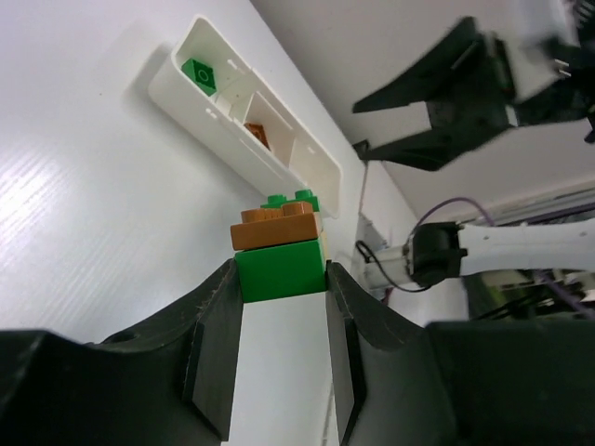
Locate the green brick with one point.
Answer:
(198, 74)

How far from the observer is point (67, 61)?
31.3cm

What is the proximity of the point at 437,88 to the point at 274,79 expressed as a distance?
0.321 meters

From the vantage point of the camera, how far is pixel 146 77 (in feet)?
1.236

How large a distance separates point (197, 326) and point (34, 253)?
238 mm

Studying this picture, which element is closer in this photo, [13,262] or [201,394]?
[201,394]

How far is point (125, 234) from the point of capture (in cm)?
31.1

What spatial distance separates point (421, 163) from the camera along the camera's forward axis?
35.4cm

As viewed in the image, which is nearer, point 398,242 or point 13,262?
point 13,262

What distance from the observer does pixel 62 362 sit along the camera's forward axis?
4.0cm

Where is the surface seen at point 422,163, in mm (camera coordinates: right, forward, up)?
(118, 353, 58)

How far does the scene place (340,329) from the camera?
3.58 inches

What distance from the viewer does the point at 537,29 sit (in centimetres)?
22.1

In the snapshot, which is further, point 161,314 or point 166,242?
point 166,242

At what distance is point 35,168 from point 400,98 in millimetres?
313

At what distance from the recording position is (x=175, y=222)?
0.356m

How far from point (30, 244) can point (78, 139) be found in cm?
9.8

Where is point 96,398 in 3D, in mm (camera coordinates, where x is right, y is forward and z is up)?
(-26, 47, -23)

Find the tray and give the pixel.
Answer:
(177, 88)
